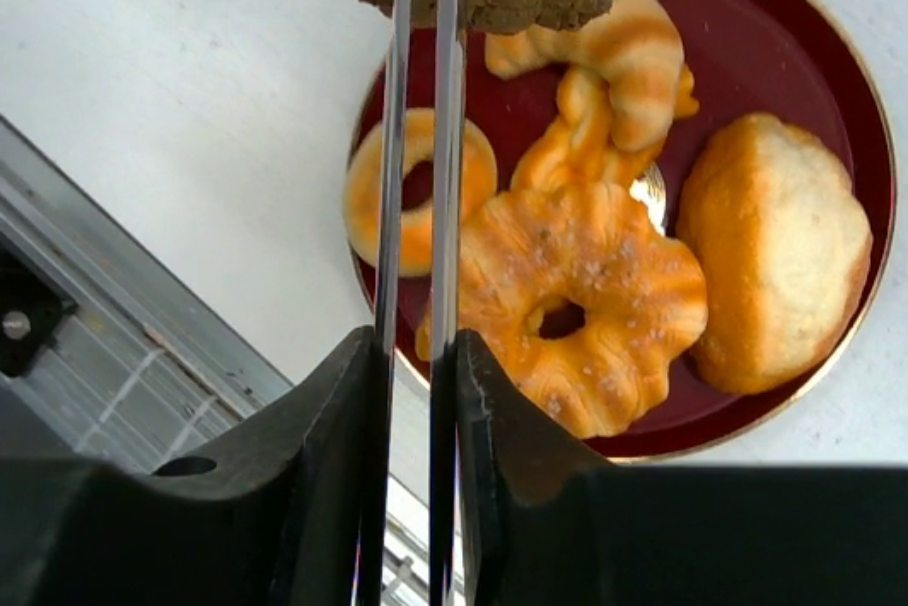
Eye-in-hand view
Estimate the camera's range to the round bun at x=775, y=229. In meters, please.
Answer: Around 0.324 m.
Straight-line distance, the croissant at x=632, y=45 to the dark red plate at x=763, y=50, in meters?
Answer: Around 0.103 m.
The round bun at x=775, y=229 less wide than 0.04 m?
Answer: No.
What is the longest measurement of the round bun at x=775, y=229, in meters?
Answer: Around 0.143 m.
